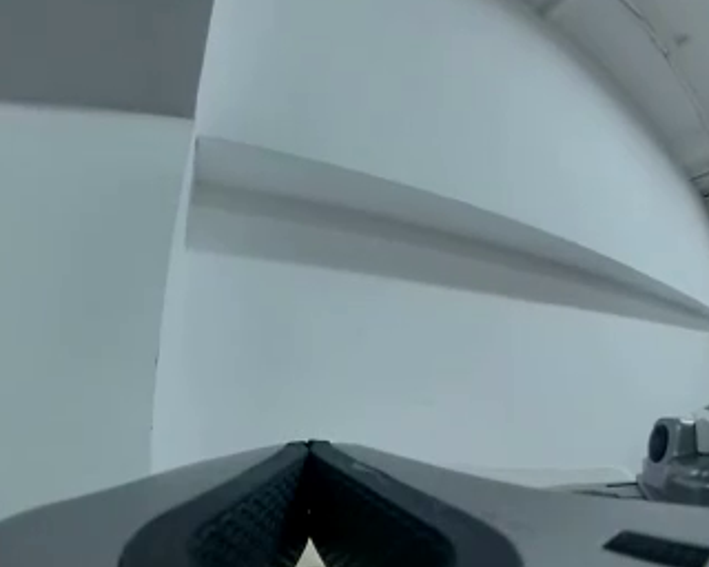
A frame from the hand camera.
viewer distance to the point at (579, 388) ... 109.2 cm
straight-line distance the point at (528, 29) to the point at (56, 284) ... 203.9 cm
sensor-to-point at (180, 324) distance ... 55.1 cm
